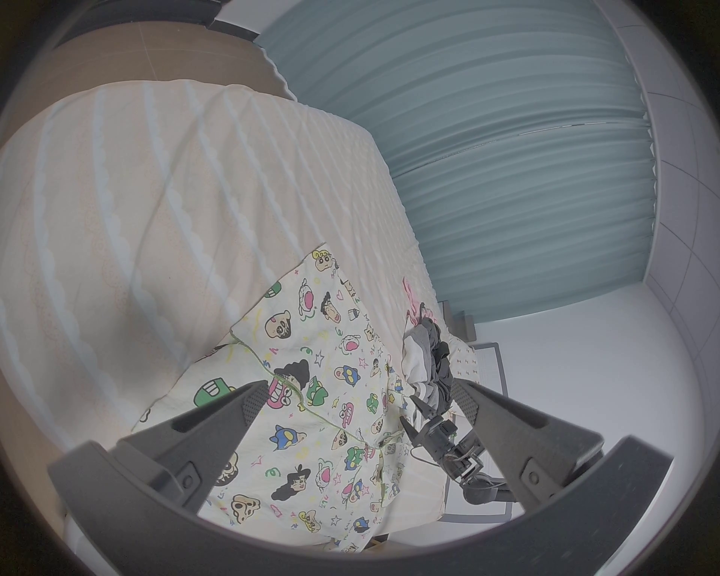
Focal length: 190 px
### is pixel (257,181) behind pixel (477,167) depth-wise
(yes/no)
No

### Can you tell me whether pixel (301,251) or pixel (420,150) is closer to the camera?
Pixel (301,251)

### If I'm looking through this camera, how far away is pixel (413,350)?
Approx. 0.621 metres

